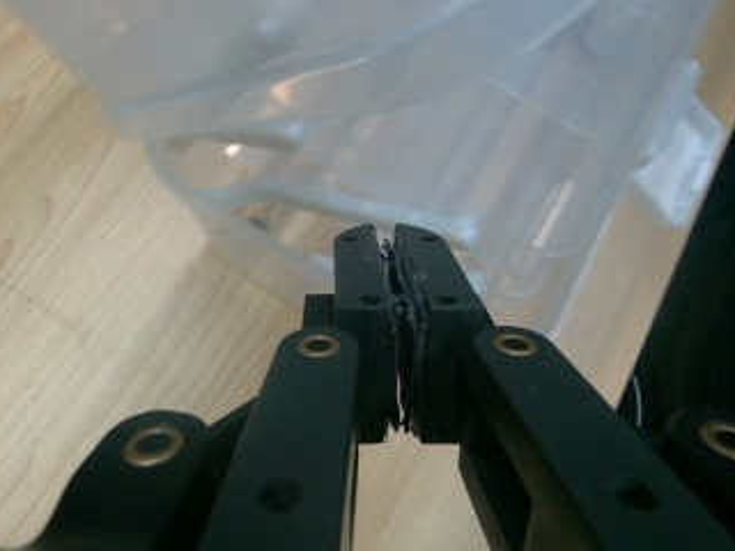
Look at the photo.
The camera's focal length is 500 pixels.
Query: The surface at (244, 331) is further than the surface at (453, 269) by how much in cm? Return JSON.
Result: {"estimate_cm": 18.4}
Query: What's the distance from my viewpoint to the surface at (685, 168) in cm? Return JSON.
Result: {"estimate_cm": 26.5}
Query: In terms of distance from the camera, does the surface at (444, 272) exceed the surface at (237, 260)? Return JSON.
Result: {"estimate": false}
